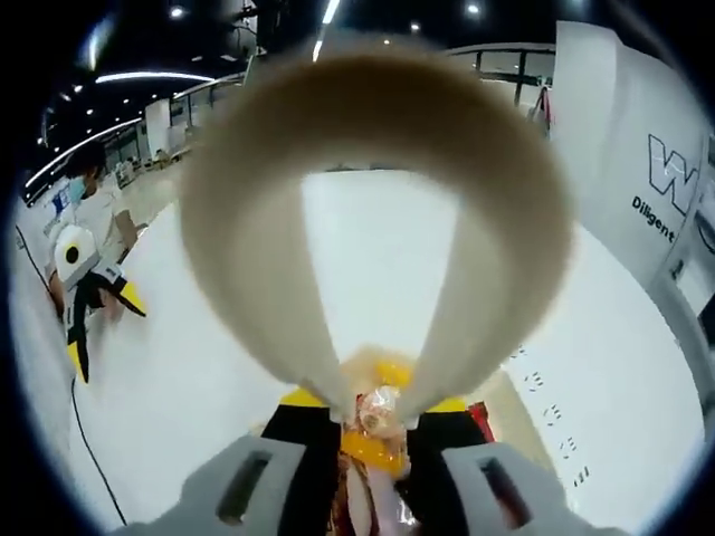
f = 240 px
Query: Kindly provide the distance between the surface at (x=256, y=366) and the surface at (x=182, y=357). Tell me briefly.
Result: About 8.8 centimeters.
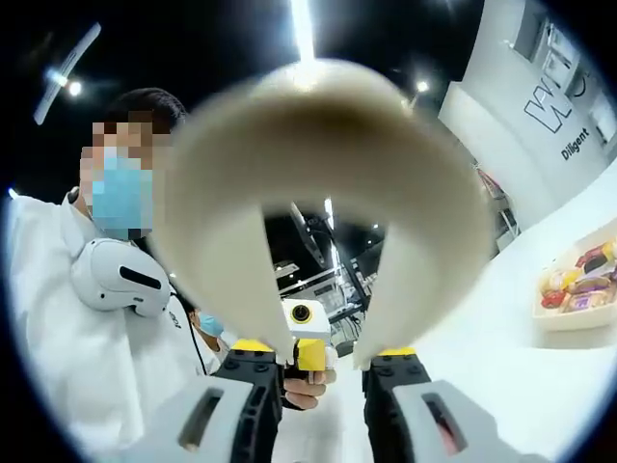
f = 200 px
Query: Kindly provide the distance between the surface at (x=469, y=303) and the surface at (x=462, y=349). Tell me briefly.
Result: About 24.1 centimeters.
